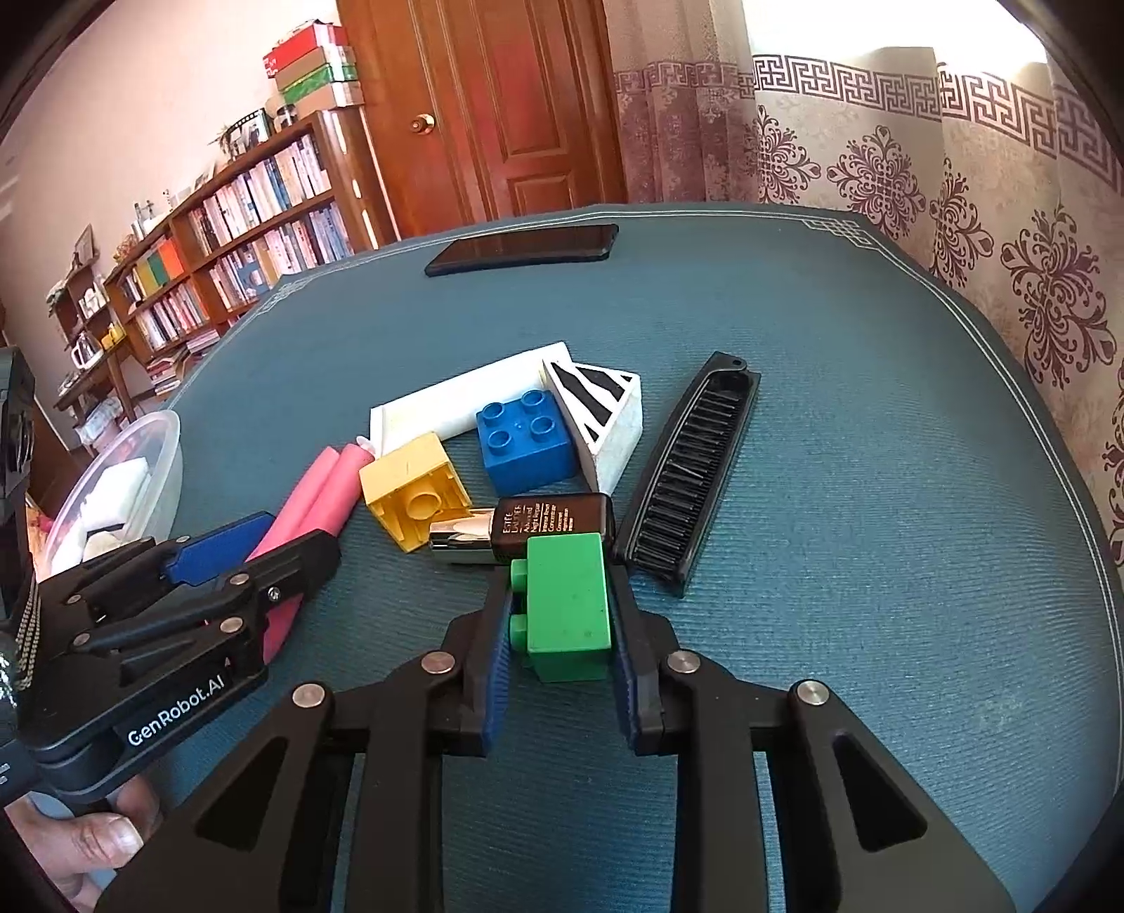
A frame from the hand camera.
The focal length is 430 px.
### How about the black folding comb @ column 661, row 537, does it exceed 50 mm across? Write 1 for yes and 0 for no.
0

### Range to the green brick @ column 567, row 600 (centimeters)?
Its depth is about 9.7 cm.

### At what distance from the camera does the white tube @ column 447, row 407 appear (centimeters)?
Looks like 18.2 cm.

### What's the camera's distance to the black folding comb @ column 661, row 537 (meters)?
The black folding comb @ column 661, row 537 sits about 0.126 m away.

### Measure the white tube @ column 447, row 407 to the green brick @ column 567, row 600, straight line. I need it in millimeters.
Around 114 mm.

